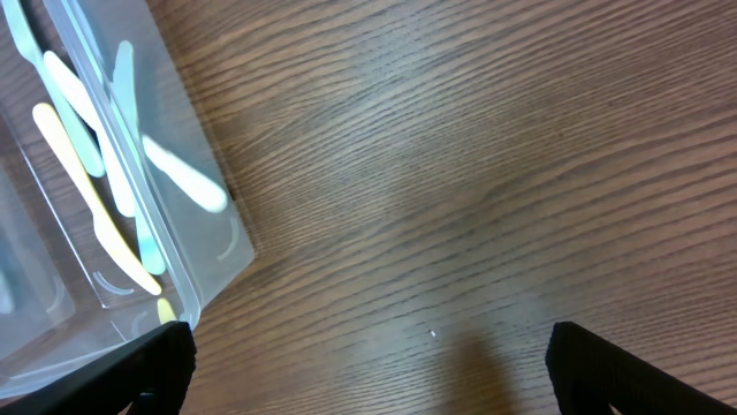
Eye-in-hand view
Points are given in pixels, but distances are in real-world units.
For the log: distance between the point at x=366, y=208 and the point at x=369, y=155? Around 3.8 centimeters
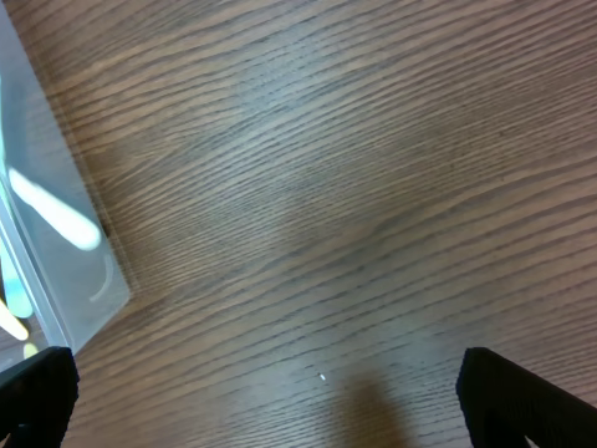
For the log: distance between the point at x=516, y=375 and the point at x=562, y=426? Around 1.3 centimeters
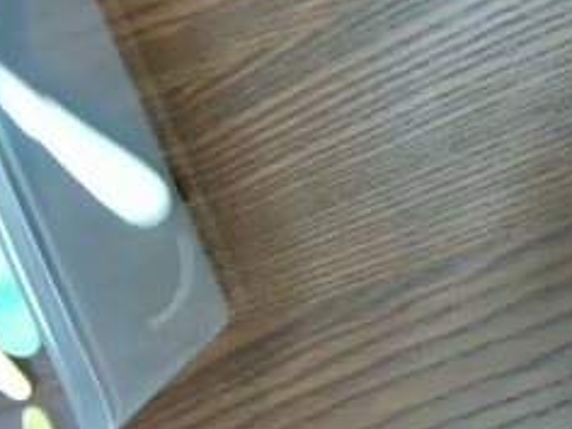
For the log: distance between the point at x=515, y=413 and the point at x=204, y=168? Around 14.3 centimeters
